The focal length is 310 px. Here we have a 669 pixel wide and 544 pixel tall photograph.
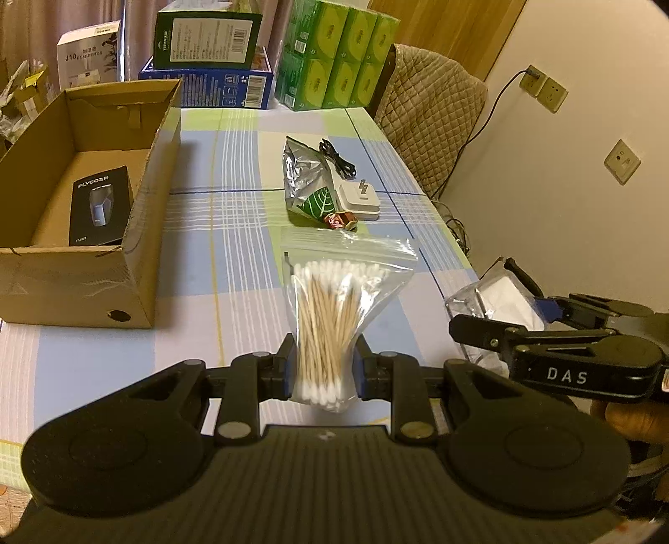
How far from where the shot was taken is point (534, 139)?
0.74 m

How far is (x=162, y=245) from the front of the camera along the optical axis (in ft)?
1.15

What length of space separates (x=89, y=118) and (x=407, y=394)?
56.5cm

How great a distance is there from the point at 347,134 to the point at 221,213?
362 millimetres

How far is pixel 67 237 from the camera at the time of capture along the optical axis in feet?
1.00

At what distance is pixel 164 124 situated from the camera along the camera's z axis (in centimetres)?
29.1

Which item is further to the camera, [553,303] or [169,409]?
[553,303]

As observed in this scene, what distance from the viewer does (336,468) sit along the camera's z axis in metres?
0.05

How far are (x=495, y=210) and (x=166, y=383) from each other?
107.8 centimetres

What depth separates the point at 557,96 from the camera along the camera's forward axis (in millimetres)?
620

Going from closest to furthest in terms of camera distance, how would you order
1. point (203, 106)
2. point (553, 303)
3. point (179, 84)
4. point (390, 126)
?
point (553, 303)
point (179, 84)
point (203, 106)
point (390, 126)

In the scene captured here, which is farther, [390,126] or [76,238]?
[390,126]

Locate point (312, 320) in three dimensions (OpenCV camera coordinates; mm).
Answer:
(-6, 26, 142)

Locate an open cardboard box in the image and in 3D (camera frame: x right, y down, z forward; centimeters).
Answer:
(150,202), at (-17.6, -6.2, 27.3)

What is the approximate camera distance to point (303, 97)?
24.49 inches

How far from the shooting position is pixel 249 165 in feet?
1.59

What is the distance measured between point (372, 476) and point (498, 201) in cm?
107.1

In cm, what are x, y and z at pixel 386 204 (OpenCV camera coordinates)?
(10.2, -10.2, 51.7)
